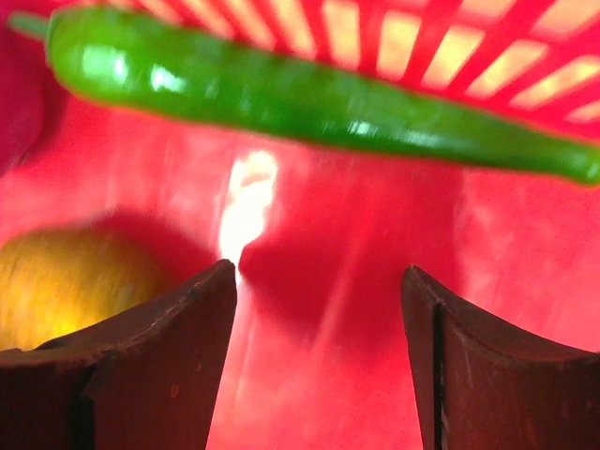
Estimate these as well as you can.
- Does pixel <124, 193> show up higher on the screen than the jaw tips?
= yes
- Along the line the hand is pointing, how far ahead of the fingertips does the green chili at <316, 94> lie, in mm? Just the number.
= 26
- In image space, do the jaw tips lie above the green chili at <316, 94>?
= no
